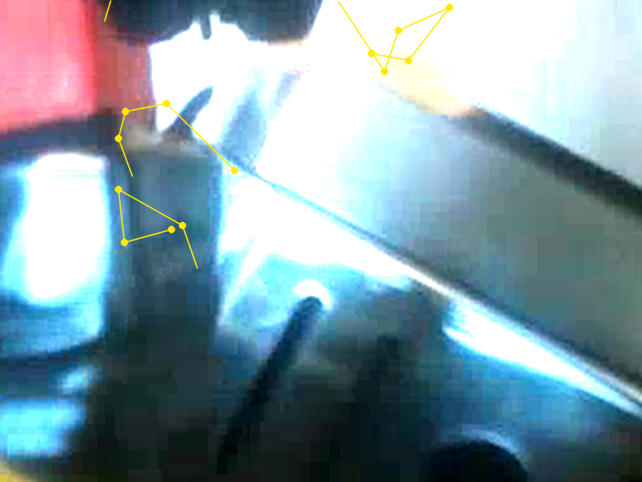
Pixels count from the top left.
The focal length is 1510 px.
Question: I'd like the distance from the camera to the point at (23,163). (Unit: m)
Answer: 0.147 m

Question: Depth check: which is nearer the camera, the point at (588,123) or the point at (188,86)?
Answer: The point at (588,123)

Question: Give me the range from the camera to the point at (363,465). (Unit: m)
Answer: 0.258 m

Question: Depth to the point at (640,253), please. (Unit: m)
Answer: 0.248 m

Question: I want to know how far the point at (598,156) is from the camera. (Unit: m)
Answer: 0.247 m

